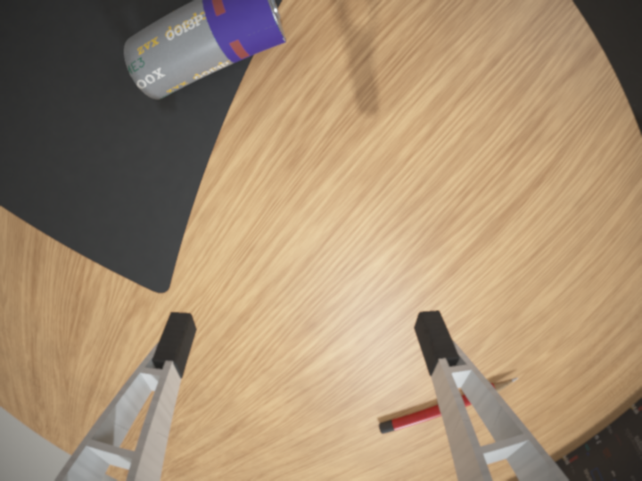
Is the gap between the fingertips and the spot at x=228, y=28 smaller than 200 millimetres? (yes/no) Yes
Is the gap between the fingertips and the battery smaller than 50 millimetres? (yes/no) No
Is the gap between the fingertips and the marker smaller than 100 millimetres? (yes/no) No
